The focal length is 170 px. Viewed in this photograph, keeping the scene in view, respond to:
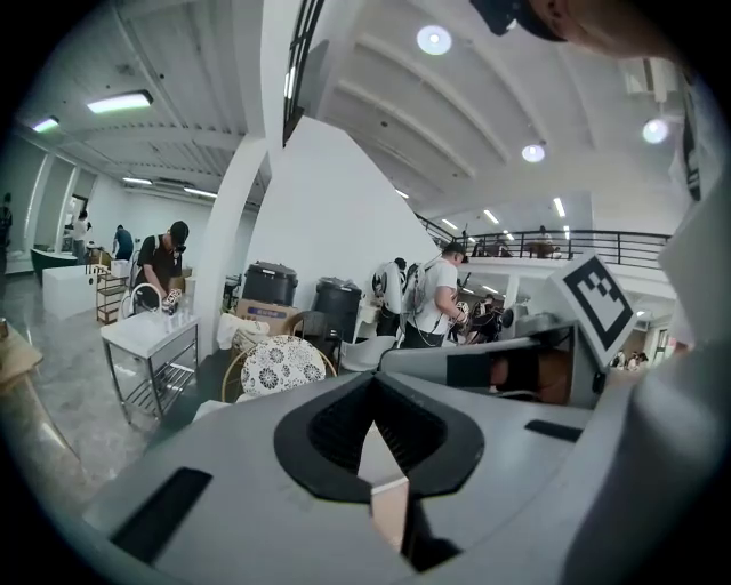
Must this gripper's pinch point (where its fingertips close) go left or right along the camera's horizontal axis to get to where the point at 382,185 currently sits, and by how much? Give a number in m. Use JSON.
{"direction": "right", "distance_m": 0.219}

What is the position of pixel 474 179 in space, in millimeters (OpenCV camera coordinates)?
(3812, -3994, 5075)

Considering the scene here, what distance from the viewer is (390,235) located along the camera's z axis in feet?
9.87

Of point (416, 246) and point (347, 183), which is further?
point (416, 246)

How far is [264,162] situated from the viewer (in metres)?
1.70

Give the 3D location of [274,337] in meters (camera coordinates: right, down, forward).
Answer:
(-0.479, 0.242, 0.797)

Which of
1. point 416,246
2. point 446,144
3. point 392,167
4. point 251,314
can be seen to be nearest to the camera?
point 251,314

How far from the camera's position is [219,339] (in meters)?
0.79

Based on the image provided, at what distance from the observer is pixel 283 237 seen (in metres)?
2.28

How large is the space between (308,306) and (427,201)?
719.3 cm

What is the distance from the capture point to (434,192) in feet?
21.15

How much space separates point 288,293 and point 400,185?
6.96 metres

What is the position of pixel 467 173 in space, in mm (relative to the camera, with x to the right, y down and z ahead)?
(3409, -4058, 4846)

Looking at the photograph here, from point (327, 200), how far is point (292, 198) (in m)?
0.52

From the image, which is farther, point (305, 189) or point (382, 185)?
point (382, 185)

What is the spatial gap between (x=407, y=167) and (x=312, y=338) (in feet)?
21.85

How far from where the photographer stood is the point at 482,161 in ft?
14.29

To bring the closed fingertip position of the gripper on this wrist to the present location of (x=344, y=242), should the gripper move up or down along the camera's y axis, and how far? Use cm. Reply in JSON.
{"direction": "up", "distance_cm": 80.4}

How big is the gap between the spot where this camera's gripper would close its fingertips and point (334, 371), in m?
0.80

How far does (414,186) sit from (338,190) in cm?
536.7

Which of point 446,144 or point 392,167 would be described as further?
point 392,167

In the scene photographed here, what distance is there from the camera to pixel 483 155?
13.541 ft

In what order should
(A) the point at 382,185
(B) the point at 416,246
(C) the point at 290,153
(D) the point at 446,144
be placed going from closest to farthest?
(C) the point at 290,153
(A) the point at 382,185
(B) the point at 416,246
(D) the point at 446,144

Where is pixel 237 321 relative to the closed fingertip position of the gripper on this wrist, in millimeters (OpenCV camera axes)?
(-789, 134, 759)

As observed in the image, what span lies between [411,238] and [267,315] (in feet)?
9.07

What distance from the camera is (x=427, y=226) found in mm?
5392

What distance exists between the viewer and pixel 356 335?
8.383ft
